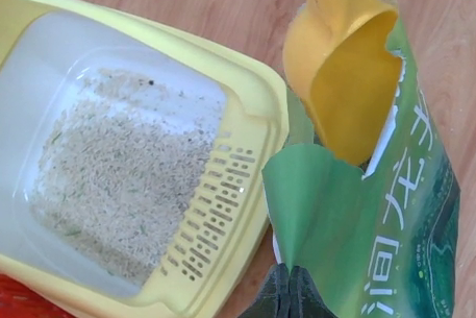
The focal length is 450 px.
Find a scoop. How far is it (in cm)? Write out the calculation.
Location: (342, 67)
Edge pixels: (283, 66), (401, 66)
Size in pixels = 401 − 283 = 118 px
Physical size ≈ 5.6 cm
Distance from the camera = focal length × physical size / size in pixels = 450 × 5.6 / 118 = 21.4 cm
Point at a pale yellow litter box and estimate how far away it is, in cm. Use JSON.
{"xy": [56, 66], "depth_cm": 54.1}
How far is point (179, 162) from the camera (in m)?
0.503
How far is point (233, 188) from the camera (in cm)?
38.8
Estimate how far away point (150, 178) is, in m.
0.510
